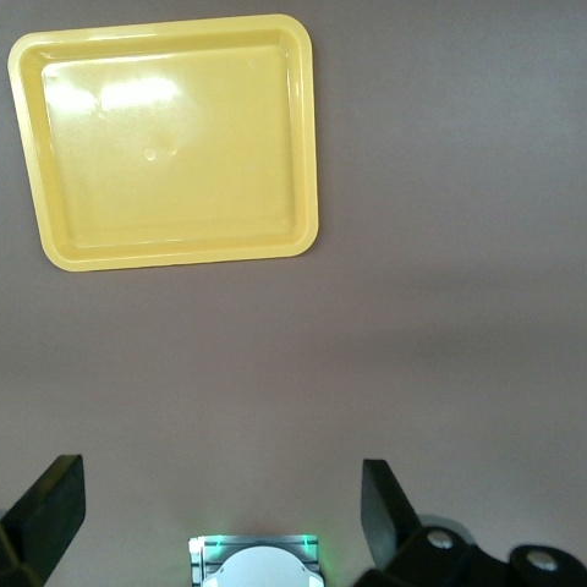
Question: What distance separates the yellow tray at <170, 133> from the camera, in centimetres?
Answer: ~56.4 centimetres

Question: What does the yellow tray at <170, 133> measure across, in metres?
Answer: ~0.335 metres

